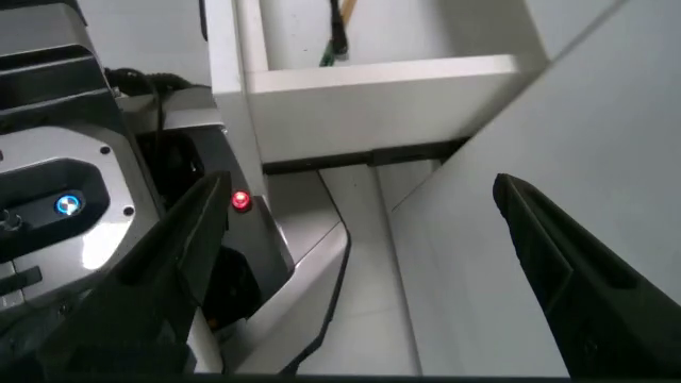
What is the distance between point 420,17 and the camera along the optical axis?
46.1 centimetres

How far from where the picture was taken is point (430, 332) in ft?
1.642

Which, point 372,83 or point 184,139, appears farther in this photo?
point 184,139

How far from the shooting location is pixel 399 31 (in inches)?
18.06

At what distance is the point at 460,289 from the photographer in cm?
40.1

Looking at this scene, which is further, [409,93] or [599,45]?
[409,93]

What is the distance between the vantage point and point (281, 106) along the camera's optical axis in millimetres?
289

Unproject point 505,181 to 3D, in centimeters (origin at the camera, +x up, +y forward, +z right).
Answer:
(0.3, 12.0, 5.7)

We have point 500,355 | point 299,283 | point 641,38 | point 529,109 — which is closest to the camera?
point 641,38

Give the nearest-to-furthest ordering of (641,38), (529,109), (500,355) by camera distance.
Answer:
1. (641,38)
2. (529,109)
3. (500,355)

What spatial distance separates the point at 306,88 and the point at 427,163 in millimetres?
239

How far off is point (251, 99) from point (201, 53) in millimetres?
700

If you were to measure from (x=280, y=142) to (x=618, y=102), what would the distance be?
27.0 cm

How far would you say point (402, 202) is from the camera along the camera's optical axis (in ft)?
1.775

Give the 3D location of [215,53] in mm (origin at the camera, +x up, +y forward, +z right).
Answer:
(95, 244, -87)

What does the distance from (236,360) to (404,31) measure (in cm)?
48.7

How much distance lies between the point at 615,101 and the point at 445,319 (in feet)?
1.084

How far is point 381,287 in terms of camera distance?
739 mm

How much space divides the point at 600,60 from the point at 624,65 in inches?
0.59

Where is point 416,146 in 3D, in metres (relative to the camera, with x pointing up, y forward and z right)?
(0.052, 0.418, 0.092)

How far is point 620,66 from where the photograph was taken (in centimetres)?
19.4

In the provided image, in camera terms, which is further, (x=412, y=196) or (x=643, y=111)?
(x=412, y=196)

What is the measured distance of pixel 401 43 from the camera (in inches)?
17.85
